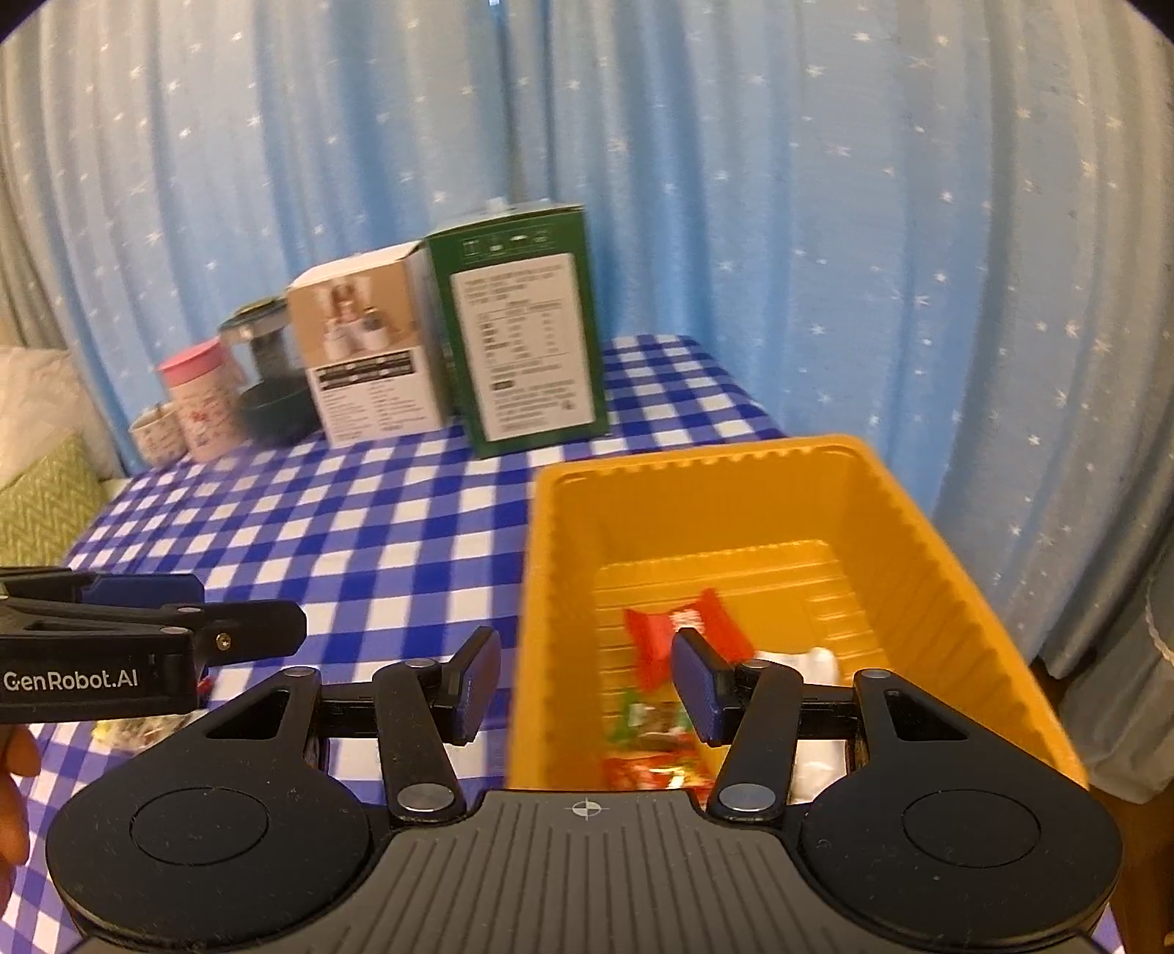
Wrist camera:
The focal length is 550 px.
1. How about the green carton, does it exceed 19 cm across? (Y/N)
N
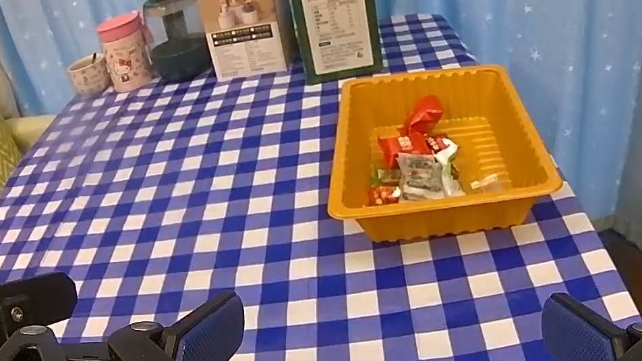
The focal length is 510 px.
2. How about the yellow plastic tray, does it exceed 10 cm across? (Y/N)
Y
